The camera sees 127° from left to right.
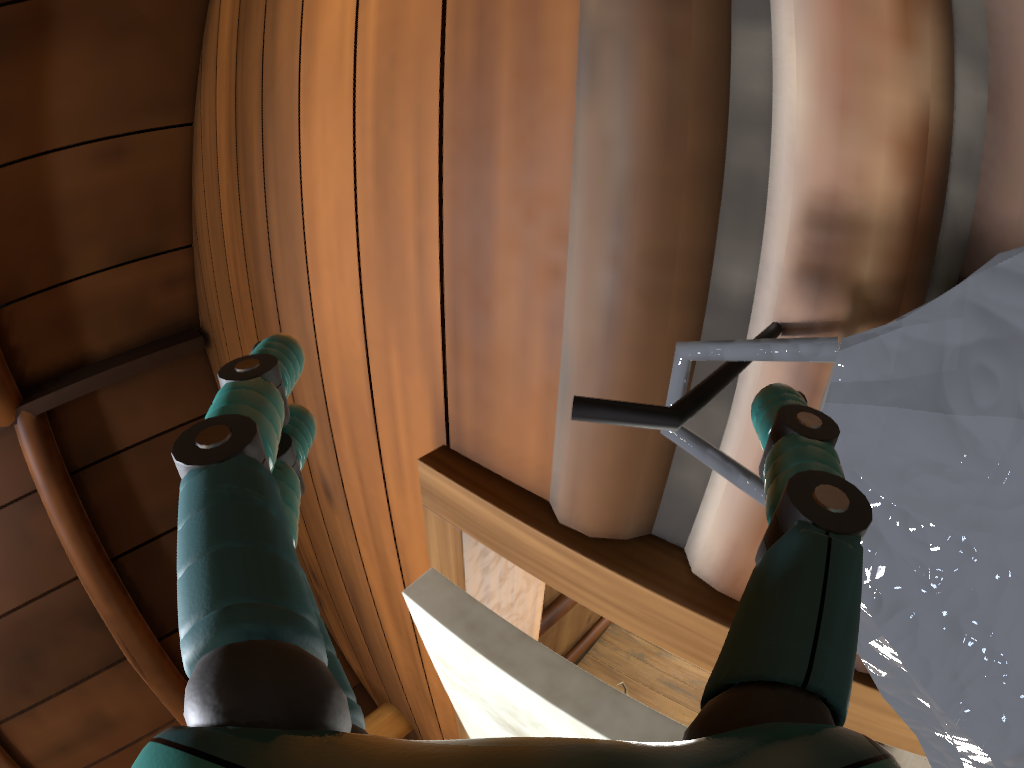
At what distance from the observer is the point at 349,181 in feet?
1.429

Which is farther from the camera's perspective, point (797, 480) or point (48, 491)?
point (48, 491)

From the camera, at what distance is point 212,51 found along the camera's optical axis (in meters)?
0.615

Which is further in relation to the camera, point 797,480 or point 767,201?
point 767,201

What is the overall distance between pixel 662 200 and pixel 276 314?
64.0cm

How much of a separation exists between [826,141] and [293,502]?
264 mm

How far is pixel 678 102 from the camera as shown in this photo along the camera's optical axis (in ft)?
0.695

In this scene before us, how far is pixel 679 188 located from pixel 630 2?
115 mm

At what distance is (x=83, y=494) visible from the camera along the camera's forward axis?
0.861 meters

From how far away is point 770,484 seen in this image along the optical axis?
0.092m

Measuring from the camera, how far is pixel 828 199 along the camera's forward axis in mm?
178

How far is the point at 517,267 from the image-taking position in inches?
13.18

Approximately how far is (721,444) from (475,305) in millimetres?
220

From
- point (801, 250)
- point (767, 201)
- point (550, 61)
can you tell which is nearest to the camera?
point (801, 250)

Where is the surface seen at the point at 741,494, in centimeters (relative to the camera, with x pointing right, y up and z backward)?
(15.0, -7.2, -27.0)

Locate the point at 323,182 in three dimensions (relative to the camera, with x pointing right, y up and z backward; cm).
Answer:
(-21.8, 23.3, -46.9)

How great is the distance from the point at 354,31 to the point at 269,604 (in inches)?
20.25

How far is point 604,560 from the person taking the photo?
13.17 inches

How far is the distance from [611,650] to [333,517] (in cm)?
335.4

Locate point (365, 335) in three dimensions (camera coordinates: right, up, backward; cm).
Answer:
(-16.8, 5.6, -51.0)

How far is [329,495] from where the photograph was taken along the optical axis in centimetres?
78.2

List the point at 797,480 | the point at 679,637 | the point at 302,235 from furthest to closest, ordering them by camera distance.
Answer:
1. the point at 302,235
2. the point at 679,637
3. the point at 797,480

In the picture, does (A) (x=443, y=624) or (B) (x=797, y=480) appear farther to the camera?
(A) (x=443, y=624)
